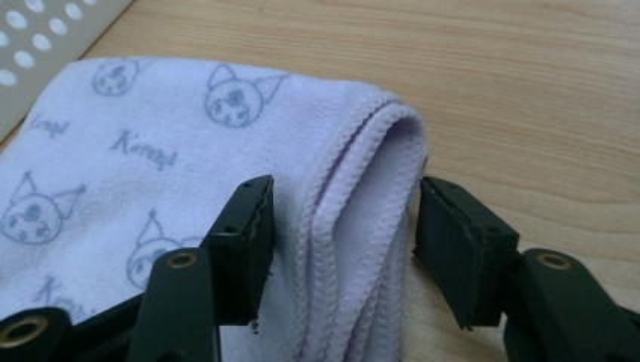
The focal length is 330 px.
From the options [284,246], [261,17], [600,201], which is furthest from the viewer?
[261,17]

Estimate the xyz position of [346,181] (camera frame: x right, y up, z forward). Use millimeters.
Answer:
(7, 0, 84)

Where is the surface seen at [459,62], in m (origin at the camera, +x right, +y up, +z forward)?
(0.062, 0.052, 0.145)

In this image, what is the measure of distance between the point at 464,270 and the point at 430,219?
0.017 m

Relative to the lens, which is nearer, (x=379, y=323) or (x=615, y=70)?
(x=379, y=323)

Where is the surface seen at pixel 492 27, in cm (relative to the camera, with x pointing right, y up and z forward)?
(8.0, 7.1, 15.0)

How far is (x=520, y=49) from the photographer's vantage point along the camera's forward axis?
141mm

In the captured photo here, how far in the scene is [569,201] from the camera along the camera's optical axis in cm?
10.7

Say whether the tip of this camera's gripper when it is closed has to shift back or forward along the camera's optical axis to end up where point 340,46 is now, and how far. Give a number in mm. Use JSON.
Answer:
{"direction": "forward", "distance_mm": 56}

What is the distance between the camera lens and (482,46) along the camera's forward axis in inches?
5.78

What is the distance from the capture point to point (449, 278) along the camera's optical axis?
0.078 meters

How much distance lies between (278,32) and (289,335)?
0.541 feet

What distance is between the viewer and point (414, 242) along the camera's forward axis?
0.320 feet

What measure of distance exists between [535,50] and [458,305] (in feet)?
0.399

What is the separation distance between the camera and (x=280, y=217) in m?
0.084

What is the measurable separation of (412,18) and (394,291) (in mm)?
140

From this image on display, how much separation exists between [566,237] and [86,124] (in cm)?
17.1

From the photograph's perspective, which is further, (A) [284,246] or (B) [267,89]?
(B) [267,89]

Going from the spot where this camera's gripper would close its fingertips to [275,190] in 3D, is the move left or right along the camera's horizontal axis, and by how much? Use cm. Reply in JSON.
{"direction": "left", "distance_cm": 2.0}

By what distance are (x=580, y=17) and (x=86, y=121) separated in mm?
208

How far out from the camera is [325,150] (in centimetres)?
8.1

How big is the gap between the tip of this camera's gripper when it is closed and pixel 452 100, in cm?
6.6

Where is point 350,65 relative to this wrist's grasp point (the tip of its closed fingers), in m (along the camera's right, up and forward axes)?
(0.007, 0.063, 0.047)

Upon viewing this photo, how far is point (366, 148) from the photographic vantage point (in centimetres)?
8.1

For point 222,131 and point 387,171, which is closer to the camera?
point 387,171

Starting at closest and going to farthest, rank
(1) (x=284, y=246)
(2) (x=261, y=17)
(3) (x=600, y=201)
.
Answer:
(1) (x=284, y=246)
(3) (x=600, y=201)
(2) (x=261, y=17)

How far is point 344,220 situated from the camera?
0.085m
